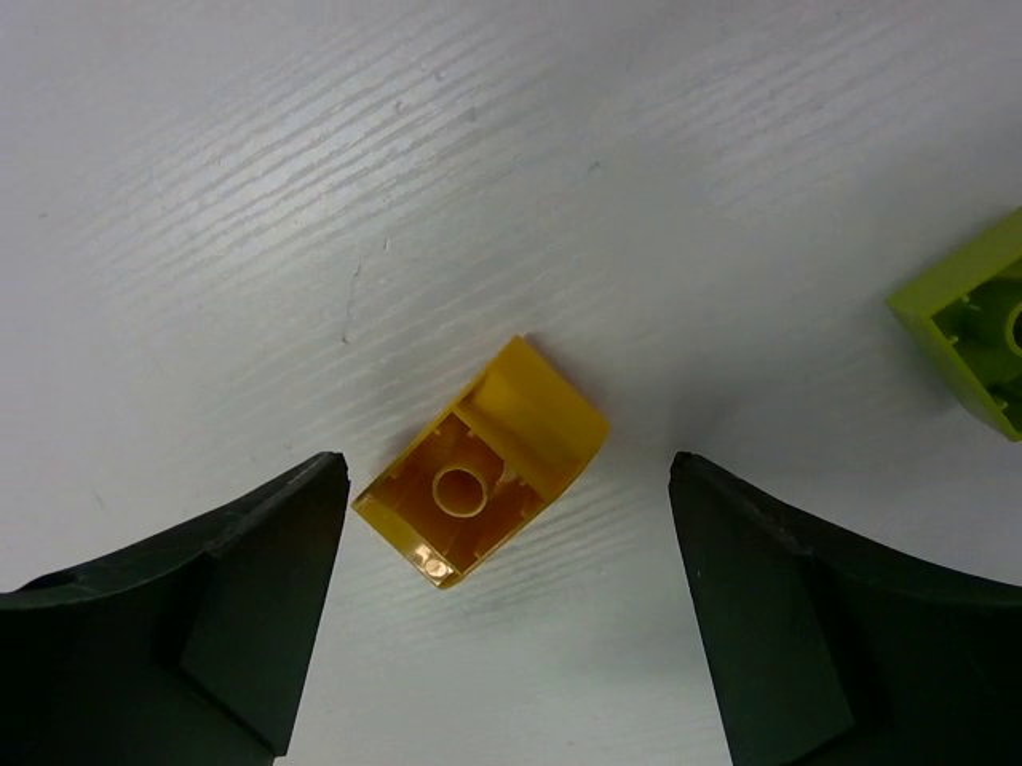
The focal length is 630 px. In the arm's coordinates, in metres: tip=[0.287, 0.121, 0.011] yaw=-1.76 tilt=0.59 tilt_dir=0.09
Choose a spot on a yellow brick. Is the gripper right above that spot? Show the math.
Yellow brick: pixel (484, 461)
Where the gripper would land: (505, 468)
Error right in the image ≈ -0.004 m
Error up in the image ≈ 0.002 m
Image right, in the arm's axes = (cos(yaw), sin(yaw)) = (cos(-1.76), sin(-1.76)) = (-0.188, -0.982)
Image up, in the arm's axes = (-sin(yaw), cos(yaw)) = (0.982, -0.188)
Move = error right × image right + error up × image up = -0.004 × (-0.188, -0.982) + 0.002 × (0.982, -0.188) = (0.003, 0.004) m
Goal = tip + move = (0.287, 0.121) + (0.003, 0.004) = (0.290, 0.125) m
Distance to move = √(0.003² + 0.004²) = 0.005 m
Lined up (within 0.02 m)? 0.005 < 0.02, so yes
